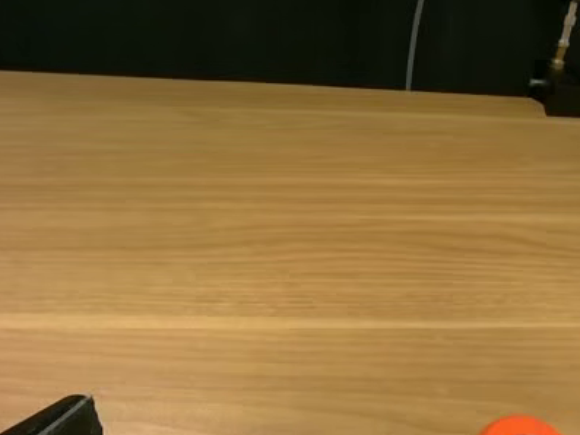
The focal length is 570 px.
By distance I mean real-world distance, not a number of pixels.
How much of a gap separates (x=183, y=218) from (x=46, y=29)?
41.1 centimetres

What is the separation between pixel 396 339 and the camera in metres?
0.303

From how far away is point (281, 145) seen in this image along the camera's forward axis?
489 millimetres

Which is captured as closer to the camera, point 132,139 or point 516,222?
point 516,222

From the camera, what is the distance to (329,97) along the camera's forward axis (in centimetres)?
57.9

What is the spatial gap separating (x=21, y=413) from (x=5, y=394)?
1.5 cm

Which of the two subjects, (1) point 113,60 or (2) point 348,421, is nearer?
(2) point 348,421

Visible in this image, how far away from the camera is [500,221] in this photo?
0.398 meters

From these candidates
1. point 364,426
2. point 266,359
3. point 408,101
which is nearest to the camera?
point 364,426

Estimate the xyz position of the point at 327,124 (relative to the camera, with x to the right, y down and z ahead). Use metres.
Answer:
(0.036, -0.085, 0.522)

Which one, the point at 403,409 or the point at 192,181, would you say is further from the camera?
the point at 192,181

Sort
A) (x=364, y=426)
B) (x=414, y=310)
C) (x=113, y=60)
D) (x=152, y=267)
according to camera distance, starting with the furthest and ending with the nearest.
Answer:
1. (x=113, y=60)
2. (x=152, y=267)
3. (x=414, y=310)
4. (x=364, y=426)

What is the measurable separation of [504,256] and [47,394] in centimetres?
27.2

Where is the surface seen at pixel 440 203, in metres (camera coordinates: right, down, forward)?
(0.112, -0.010, 0.415)

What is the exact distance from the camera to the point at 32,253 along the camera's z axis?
0.362m

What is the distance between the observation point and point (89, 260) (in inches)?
14.07

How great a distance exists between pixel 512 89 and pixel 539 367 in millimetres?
492

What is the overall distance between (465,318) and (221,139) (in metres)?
0.267

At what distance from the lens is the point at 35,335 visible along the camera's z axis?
1.004 feet

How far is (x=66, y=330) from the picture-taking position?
309 mm

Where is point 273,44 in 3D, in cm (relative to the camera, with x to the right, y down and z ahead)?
(-1.7, -20.5, 68.3)

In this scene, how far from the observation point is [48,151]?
0.469 metres

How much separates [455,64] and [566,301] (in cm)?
42.8
